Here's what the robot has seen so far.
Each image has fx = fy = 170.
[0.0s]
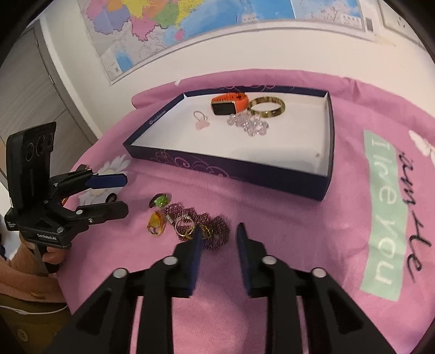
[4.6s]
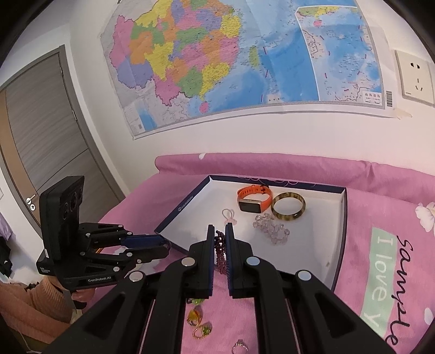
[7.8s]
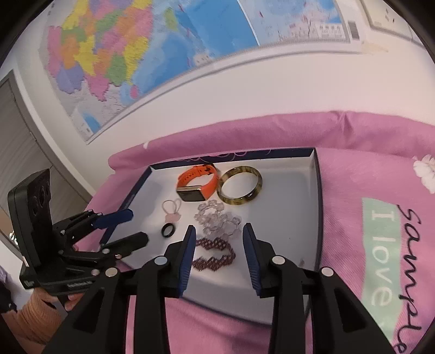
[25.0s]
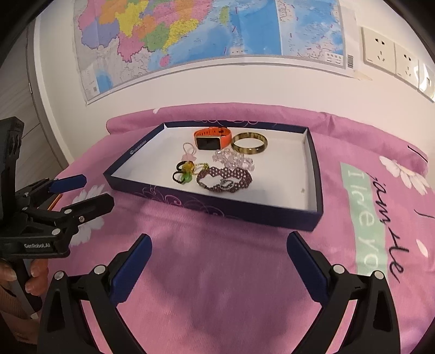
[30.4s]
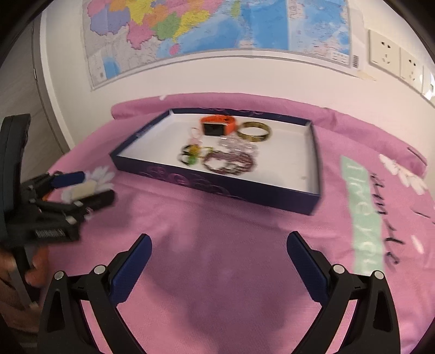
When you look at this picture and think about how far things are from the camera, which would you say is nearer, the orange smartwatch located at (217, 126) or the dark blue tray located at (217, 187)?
The dark blue tray

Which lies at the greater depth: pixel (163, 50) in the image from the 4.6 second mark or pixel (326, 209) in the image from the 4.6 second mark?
Pixel (163, 50) in the image from the 4.6 second mark

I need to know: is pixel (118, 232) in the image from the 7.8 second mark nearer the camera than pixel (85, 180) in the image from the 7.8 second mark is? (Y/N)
Y

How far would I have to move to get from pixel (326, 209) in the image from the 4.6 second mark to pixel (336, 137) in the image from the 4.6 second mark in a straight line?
14.0 cm

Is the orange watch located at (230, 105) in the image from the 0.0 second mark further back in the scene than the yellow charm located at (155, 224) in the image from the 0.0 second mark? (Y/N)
Y

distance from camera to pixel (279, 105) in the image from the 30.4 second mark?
30.6 cm

